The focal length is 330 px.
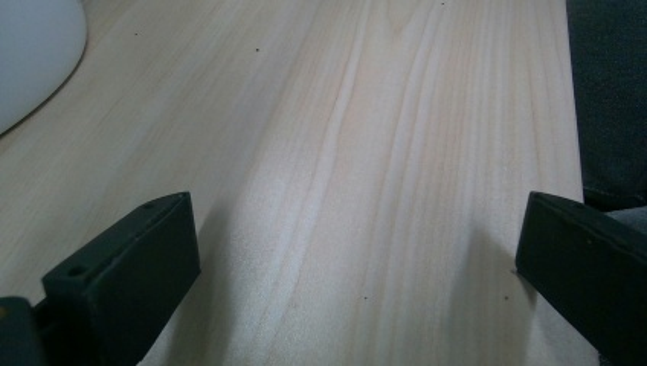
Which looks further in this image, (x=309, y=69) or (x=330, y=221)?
(x=309, y=69)

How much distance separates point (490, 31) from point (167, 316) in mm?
161

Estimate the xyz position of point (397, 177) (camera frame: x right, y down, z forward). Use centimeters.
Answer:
(2.5, -0.2, 11.0)

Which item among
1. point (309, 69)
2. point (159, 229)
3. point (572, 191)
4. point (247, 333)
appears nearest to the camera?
point (159, 229)

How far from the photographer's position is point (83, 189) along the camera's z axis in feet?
0.35

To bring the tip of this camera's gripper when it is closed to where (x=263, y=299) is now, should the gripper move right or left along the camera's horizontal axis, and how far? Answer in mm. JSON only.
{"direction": "left", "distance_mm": 26}

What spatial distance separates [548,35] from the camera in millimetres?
143

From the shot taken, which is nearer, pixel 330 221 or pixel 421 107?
pixel 330 221

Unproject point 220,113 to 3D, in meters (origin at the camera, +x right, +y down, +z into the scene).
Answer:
(-0.038, -0.026, 0.122)

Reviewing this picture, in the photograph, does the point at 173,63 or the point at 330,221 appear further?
the point at 173,63

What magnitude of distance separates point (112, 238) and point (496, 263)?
0.10 metres

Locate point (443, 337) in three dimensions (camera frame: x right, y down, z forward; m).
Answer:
(0.032, 0.042, 0.088)

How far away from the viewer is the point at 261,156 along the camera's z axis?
11.3 centimetres

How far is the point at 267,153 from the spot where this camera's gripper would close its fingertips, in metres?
0.03

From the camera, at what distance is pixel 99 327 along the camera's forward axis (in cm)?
5.2

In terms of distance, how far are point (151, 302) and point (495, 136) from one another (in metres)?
0.12

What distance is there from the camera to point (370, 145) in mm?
116

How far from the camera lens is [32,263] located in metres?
0.10

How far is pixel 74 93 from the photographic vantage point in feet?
0.41

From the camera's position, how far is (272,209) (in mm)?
105

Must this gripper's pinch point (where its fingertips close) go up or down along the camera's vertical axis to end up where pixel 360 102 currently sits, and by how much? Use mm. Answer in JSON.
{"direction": "up", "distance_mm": 38}

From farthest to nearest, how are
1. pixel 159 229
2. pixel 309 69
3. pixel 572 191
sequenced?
1. pixel 309 69
2. pixel 572 191
3. pixel 159 229

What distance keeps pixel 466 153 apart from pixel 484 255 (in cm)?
3.6

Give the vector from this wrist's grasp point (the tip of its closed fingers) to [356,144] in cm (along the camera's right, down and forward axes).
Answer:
(0.2, -2.1, 0.3)

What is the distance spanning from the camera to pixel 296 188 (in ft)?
0.35

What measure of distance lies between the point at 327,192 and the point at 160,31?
0.10 meters

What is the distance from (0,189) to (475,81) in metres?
0.17
